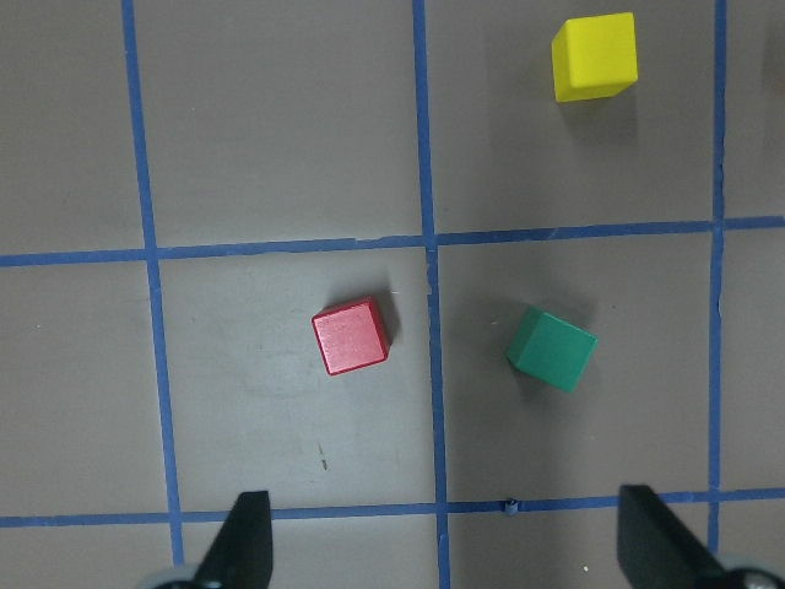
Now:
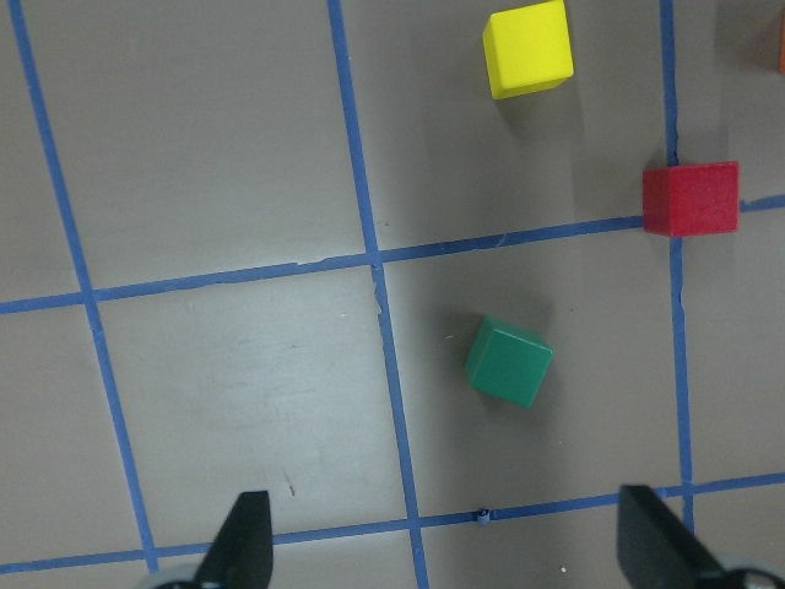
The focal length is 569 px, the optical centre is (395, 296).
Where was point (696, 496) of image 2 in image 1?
[722, 503]
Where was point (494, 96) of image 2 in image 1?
[558, 99]
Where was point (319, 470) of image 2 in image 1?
[354, 446]
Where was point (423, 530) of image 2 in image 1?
[450, 516]
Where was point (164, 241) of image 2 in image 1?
[232, 206]
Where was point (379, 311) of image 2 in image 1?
[429, 291]
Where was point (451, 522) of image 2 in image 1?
[479, 509]
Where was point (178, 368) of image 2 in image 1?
[229, 331]
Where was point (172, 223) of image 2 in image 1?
[241, 190]
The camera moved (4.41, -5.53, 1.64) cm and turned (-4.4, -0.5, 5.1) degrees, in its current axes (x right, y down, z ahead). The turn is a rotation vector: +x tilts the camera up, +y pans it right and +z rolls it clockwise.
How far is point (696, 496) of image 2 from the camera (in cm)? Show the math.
In image 1: (722, 503)
Lens distortion: small
With the camera's turn undone = (722, 503) rotated by (4.4, 0.5, -5.1) degrees = (736, 427)
Disparity in y = 427 − 496 = -69 px
Pixels from centre = 427 − 296 = 131 px
Depth = (focal length × move down − pixels from centre × move ahead) ÷ disparity = (569 × (-5.53) − 131 × 1.64) ÷ (-69) = (-3146.57 − 214.84) ÷ (-69) = -3361.41 ÷ (-69) = 48.7 cm
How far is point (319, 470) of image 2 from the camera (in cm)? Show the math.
In image 1: (354, 446)
Lens distortion: small
With the camera's turn undone = (354, 446) rotated by (4.4, 0.5, -5.1) degrees = (371, 403)
Disparity in y = 403 − 470 = -67 px
Pixels from centre = 403 − 296 = 107 px
Depth = (focal length × move down − pixels from centre × move ahead) ÷ disparity = (569 × (-5.53) − 107 × 1.64) ÷ (-67) = (-3146.57 − 175.48) ÷ (-67) = -3322.05 ÷ (-67) = 49.6 cm
